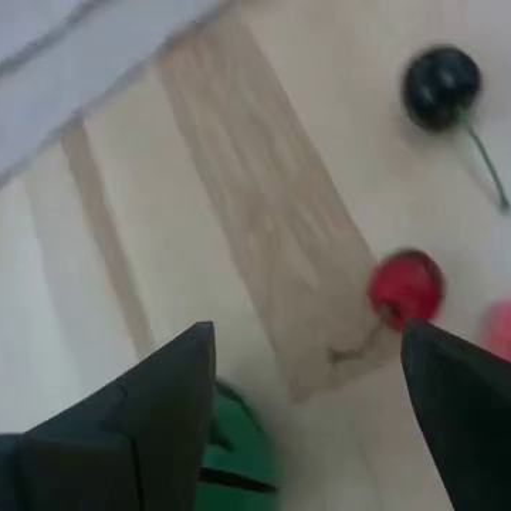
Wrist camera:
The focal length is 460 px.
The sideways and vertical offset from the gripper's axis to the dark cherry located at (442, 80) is 0.043 meters to the right and 0.058 meters up.
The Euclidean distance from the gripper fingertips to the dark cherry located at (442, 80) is 0.090 meters.
